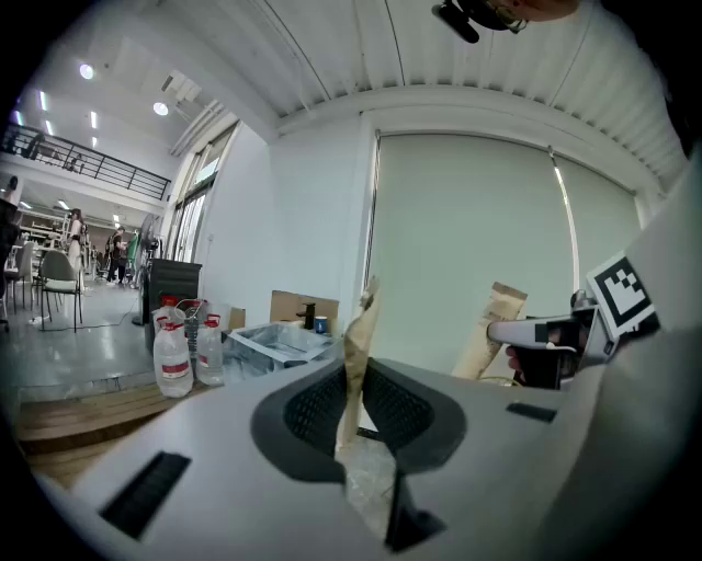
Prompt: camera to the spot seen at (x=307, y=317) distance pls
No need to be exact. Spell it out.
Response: forty inches

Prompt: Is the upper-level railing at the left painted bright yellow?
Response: No, the upper-level railing is black.

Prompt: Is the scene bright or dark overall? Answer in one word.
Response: Bright

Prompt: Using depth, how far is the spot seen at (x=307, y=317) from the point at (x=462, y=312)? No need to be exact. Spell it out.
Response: forty-one inches

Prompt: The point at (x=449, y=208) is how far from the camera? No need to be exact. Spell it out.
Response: forty-two inches

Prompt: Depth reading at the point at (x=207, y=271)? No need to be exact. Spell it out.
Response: sixty-nine inches

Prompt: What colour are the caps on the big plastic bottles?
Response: The caps on the big plastic bottles are red.

